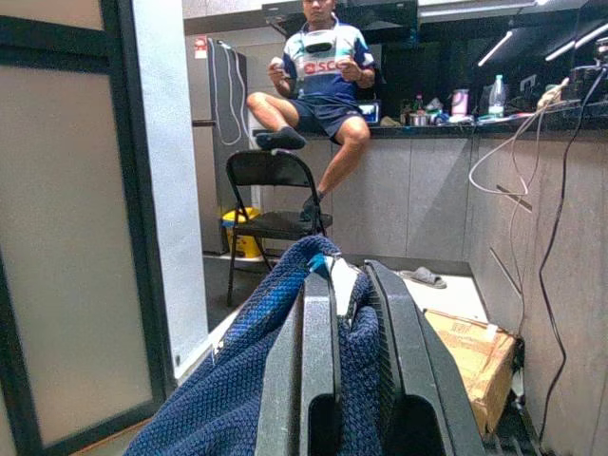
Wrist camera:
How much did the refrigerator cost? Can't tell from the photo.
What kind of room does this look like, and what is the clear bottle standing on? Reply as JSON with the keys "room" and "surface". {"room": "kitchen", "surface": "countertop"}
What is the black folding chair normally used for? It is normally used for sitting on, and can be folded away when not needed.
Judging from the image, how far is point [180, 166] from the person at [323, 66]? About 42.9 inches
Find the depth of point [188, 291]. About 46.3 inches
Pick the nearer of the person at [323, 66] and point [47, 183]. Point [47, 183]
